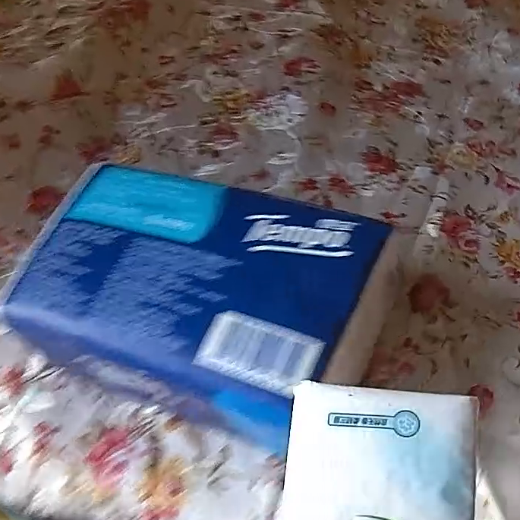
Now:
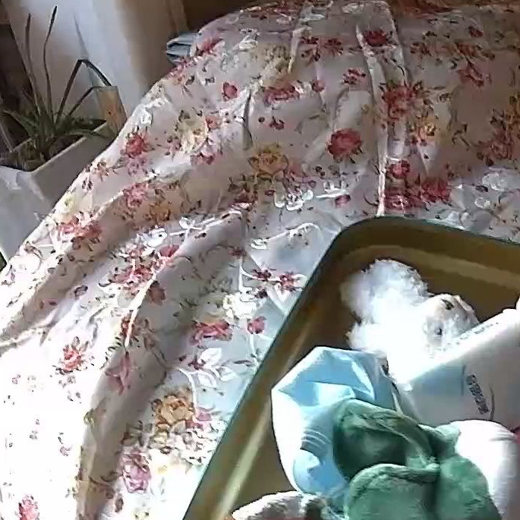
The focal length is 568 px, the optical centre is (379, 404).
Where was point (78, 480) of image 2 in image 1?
out of view
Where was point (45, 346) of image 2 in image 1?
out of view
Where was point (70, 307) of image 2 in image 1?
out of view
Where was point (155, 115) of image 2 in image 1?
out of view
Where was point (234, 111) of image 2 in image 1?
out of view
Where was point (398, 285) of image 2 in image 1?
out of view
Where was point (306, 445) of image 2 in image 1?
out of view
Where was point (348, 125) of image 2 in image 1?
out of view
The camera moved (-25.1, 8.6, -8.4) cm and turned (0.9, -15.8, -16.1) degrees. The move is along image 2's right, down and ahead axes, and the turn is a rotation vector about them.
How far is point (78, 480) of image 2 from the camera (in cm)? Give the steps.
Same point in image 1: out of view, so can't triangulate
Depth: about 27.6 cm
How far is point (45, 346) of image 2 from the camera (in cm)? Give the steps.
Same point in image 1: out of view, so can't triangulate
Depth: about 34.7 cm
